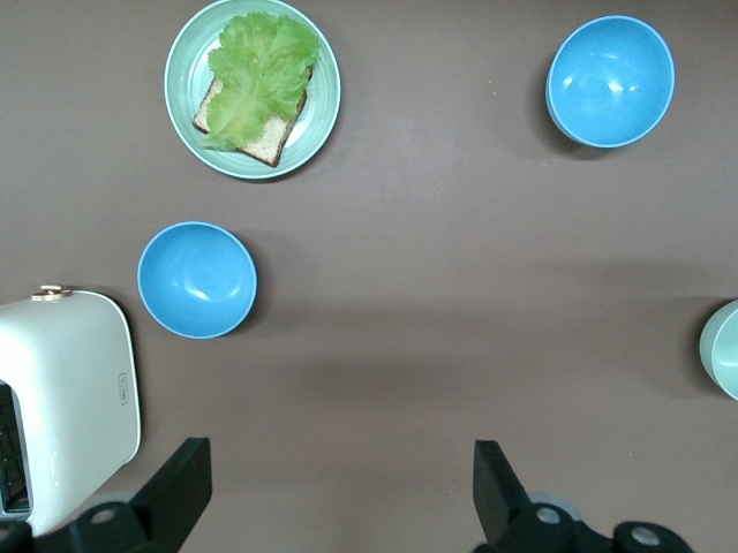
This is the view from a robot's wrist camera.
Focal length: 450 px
Q1. When adding a border on one side to centre the blue bowl @ (196, 270), which side is left without a border, right or left?
A1. right

Q2. A card covers exactly one half of the image, right or left. Which half must it be if the blue bowl @ (196, 270) is hidden?
A2. left

Q3. Would a gripper starting at the left edge of the image have more or less risk of hitting the white toaster than one at the right edge?
A3. more

